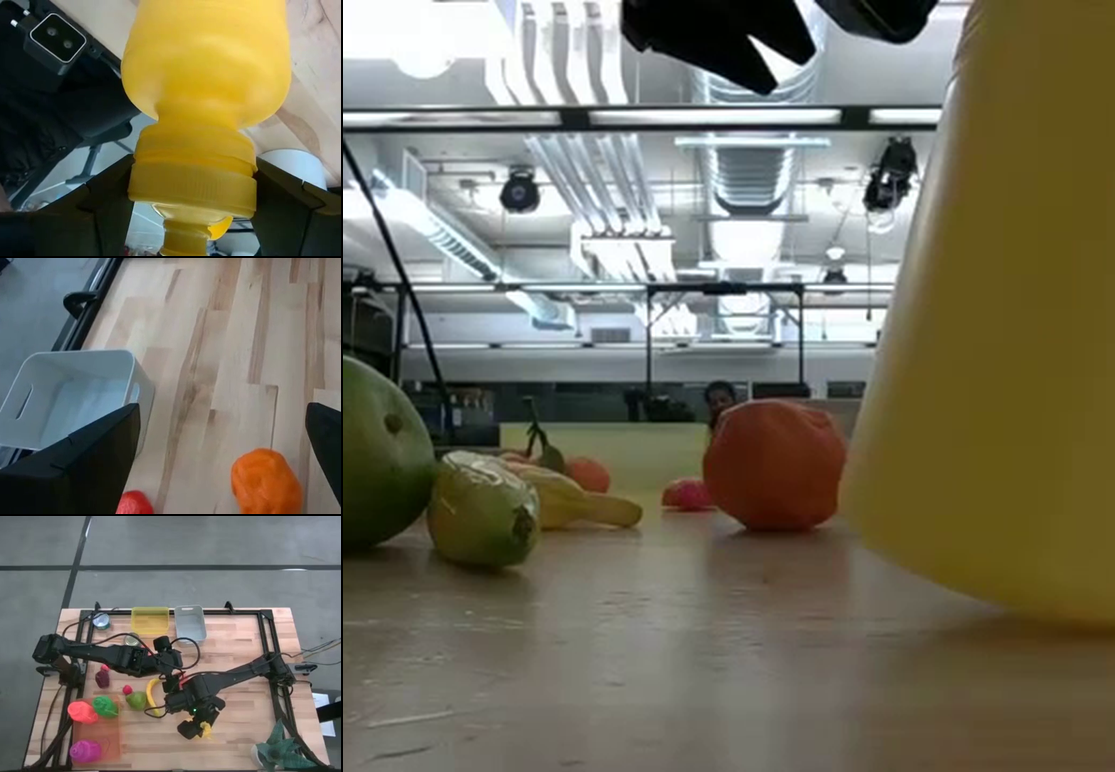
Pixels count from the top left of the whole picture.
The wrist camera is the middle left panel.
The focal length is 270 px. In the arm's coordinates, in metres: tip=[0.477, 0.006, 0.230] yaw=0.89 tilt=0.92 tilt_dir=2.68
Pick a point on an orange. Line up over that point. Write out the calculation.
Orange: at (266, 480)
Where the gripper would land: (263, 478)
Offset right in the picture ≈ 0.003 m
Offset up in the picture ≈ -0.002 m
Picture right, in the arm's axes = (cos(yaw), sin(yaw)) = (cos(0.89), sin(0.89)) = (0.629, 0.777)
Picture up, in the arm's axes = (-sin(yaw), cos(yaw)) = (-0.777, 0.629)
Move = offset right × picture right + offset up × picture up = 0.003 × (0.629, 0.777) + (-0.002) × (-0.777, 0.629) = (0.003, 0.001) m
Target = tip + move = (0.477, 0.006) + (0.003, 0.001) = (0.480, 0.007) m
Distance to move = √(0.003² + 0.001²) = 0.003 m
Already lined up (within 0.02 m)? 0.003 < 0.02, so yes
